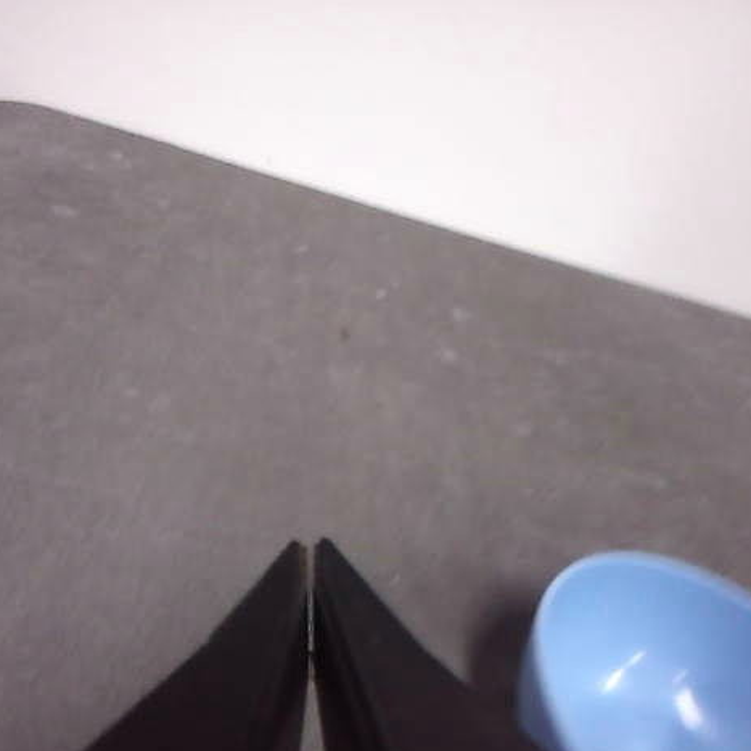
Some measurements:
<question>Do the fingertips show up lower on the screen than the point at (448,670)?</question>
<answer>no</answer>
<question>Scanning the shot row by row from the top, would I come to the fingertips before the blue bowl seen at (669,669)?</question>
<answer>yes</answer>
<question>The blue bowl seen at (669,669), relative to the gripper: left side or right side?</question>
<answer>right</answer>
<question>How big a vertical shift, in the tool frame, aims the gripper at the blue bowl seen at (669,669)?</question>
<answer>down: 13.8 centimeters</answer>
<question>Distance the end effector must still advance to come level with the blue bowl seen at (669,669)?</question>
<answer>approx. 13.0 centimeters</answer>
